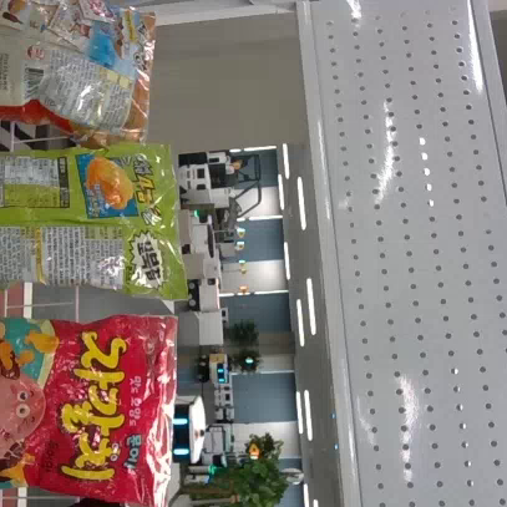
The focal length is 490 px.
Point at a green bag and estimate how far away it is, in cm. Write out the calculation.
Pixel: (62, 224)
Endpoints: (63, 284), (64, 149)
Size in pixels = √((64 − 63)² + (284 − 149)²) = 135 px
True size ≈ 12.8 cm
Distance = focal length × true size ÷ size in pixels = 490 × 12.8 ÷ 135 = 46.5 cm
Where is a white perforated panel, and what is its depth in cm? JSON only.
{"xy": [440, 300], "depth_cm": 45.0}
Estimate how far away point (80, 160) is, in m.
0.458
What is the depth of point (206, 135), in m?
2.381
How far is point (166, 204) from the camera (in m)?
0.483
